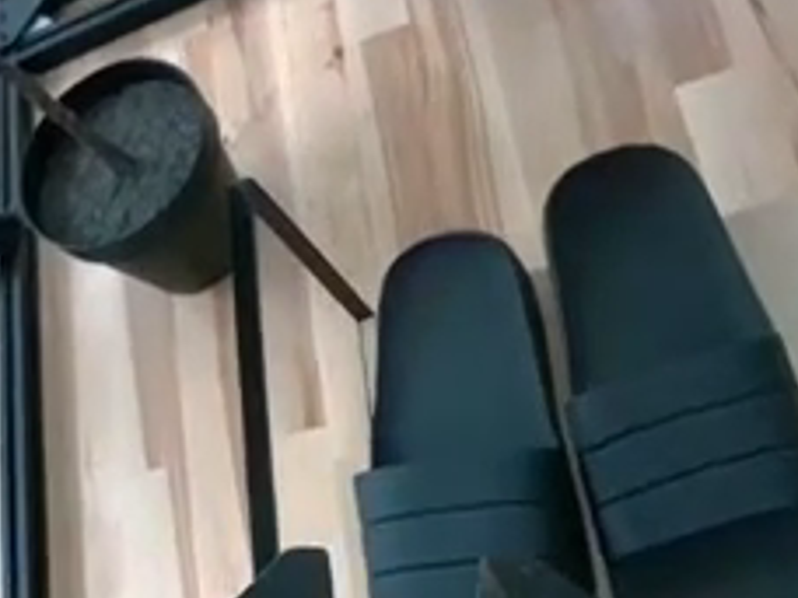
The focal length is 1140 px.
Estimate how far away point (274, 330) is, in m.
0.671
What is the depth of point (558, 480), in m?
0.468
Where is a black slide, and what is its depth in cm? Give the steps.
Position in the image: (712, 491)
Edges: (572, 442), (795, 383)
Size in the image = √((795 - 572)² + (442 - 383)²) = 231 px
Real size ≈ 8.8 cm
Distance from the camera = focal length · real size / size in the image = 1140 · 8.8 / 231 = 43.4 cm
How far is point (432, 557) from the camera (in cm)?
47.2
